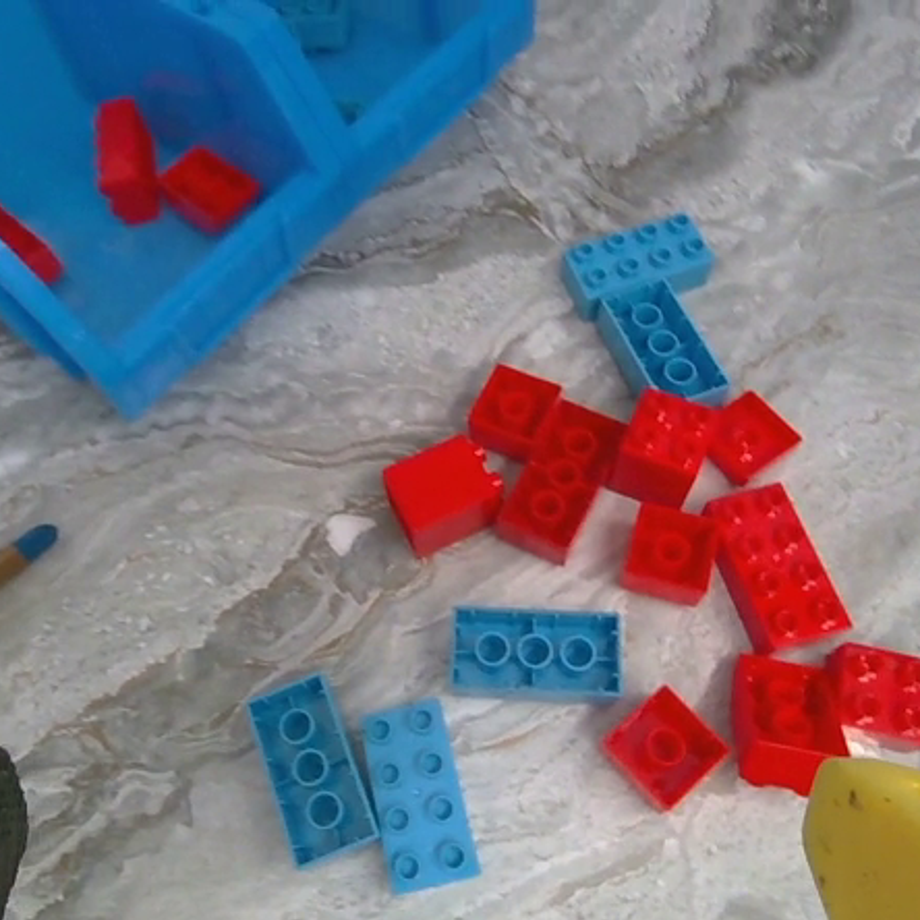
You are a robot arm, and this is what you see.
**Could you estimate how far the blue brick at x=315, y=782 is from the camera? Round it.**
Around 30cm

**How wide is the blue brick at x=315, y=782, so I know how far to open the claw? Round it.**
Around 3cm

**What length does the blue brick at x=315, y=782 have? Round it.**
Around 6cm

